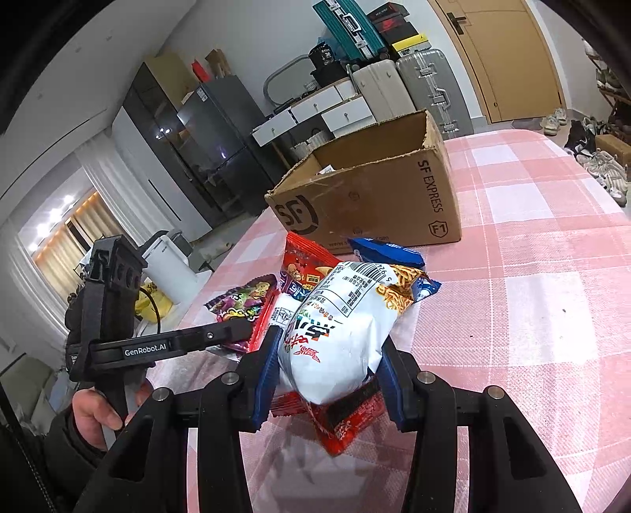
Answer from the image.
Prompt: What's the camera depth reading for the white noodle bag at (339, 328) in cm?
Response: 10

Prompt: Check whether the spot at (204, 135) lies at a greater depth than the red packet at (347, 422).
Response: Yep

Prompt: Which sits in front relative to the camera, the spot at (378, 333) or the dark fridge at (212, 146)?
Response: spot at (378, 333)

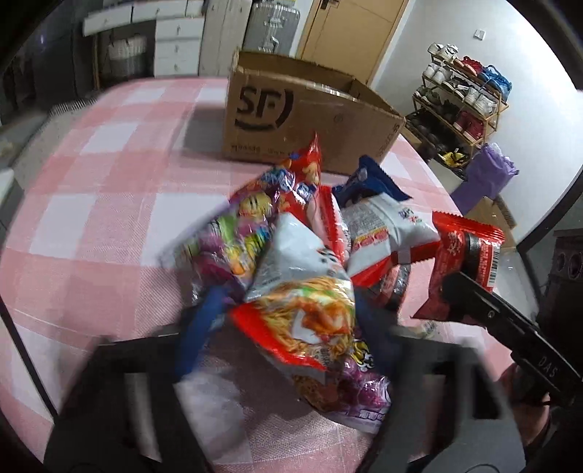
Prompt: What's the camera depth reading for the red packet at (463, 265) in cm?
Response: 12

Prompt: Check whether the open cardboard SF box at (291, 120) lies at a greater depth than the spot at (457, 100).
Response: Nope

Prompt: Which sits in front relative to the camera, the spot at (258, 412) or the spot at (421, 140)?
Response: spot at (258, 412)

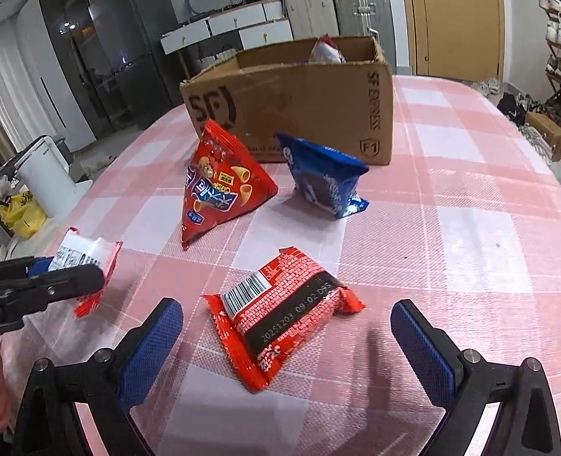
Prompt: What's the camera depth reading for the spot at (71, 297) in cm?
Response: 11

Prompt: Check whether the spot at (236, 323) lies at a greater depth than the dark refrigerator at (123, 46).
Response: Nope

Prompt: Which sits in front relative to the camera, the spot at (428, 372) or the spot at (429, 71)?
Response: spot at (428, 372)

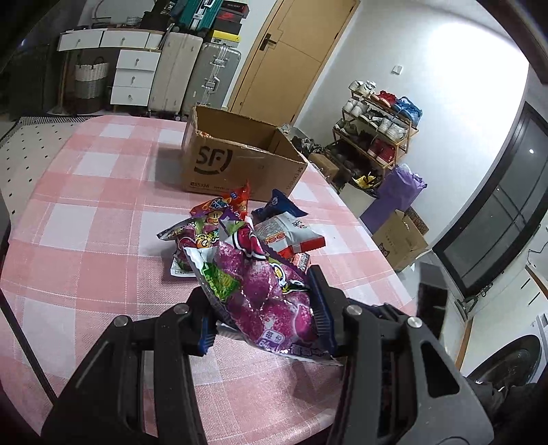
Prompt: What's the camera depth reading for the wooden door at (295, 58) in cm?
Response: 224

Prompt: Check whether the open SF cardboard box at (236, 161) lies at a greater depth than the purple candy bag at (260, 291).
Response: Yep

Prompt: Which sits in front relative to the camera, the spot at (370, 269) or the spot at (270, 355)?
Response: spot at (270, 355)

